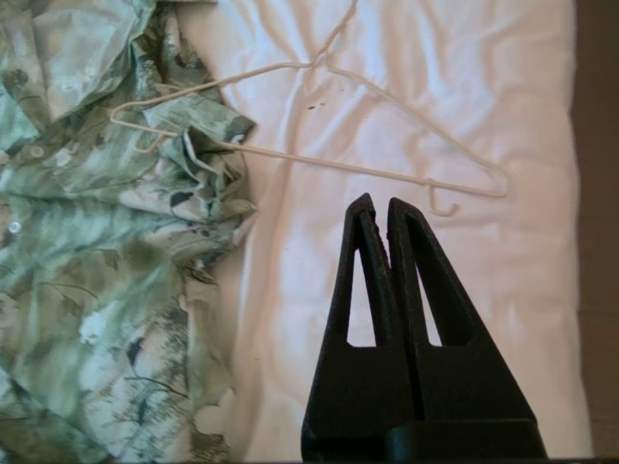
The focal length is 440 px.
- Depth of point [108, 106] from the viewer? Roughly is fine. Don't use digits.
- forty-nine centimetres
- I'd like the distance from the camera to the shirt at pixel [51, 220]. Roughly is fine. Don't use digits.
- forty-eight centimetres
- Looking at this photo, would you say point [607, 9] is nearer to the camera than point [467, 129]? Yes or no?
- no
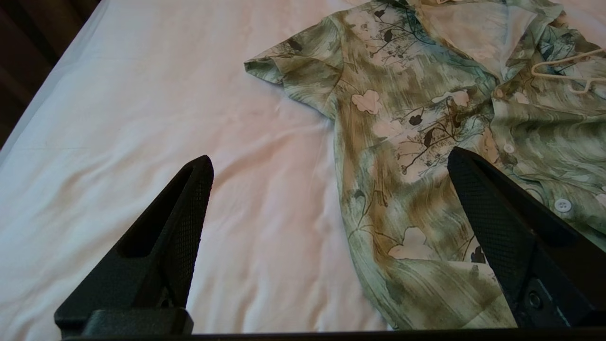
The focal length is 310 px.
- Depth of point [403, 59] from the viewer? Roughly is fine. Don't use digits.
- forty-seven centimetres
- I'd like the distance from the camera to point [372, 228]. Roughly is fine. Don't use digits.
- twenty-nine centimetres
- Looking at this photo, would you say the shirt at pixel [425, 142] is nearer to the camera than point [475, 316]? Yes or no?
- no
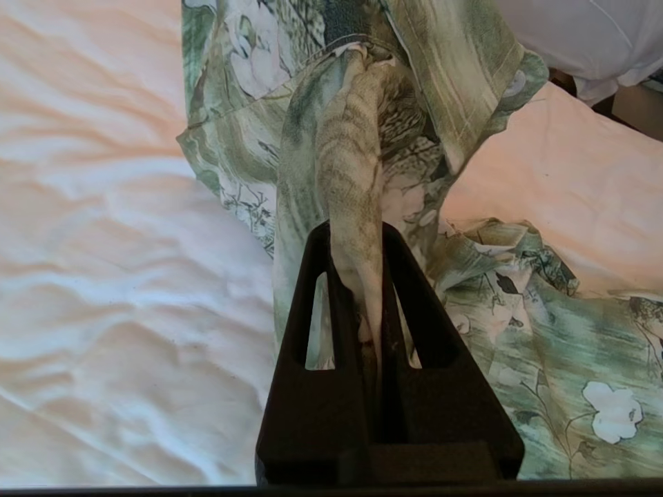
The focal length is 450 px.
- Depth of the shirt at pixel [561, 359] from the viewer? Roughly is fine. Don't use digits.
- thirty-seven centimetres
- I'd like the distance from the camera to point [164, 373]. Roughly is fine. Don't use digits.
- thirty-one centimetres
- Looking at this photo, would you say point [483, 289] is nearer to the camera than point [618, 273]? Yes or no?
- yes
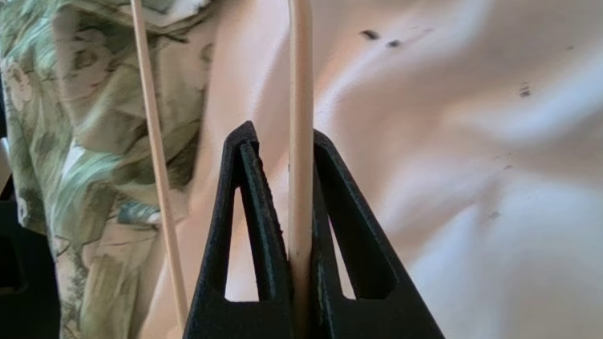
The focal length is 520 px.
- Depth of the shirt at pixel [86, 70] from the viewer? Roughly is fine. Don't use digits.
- twenty-one centimetres
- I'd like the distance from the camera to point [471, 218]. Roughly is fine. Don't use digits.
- thirteen centimetres
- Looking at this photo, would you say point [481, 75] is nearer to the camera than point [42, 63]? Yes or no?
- yes
